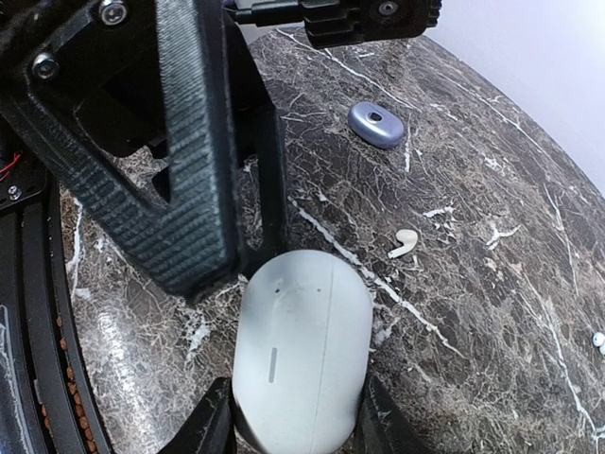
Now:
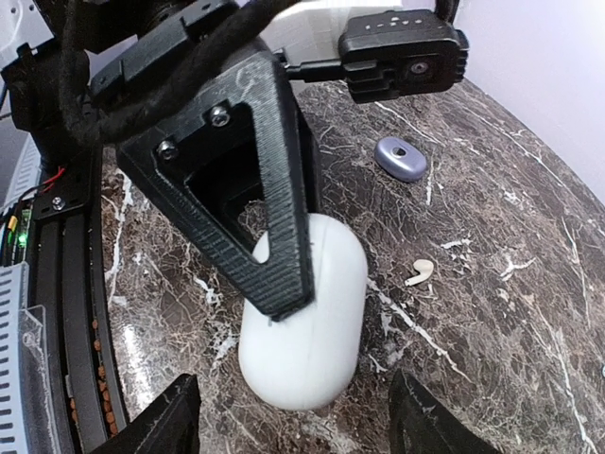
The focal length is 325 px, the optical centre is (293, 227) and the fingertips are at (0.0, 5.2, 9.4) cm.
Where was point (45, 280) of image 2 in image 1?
[5, 277]
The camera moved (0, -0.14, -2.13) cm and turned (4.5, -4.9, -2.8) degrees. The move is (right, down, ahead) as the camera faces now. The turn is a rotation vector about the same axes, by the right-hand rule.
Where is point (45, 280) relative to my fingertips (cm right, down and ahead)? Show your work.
In image 1: (5, 277)
Lens distortion: too large to triangulate
Depth by eye ≈ 22.5 cm
Right of the camera ≈ -21.7 cm
Down from the camera ≈ 4.6 cm
Offset = (right, down, depth) - fingertips = (-21.7, 4.6, 22.5) - (0.0, 5.2, 9.4) = (-21.7, -0.6, 13.1) cm
If I closed now, would that point be between the fingertips? no
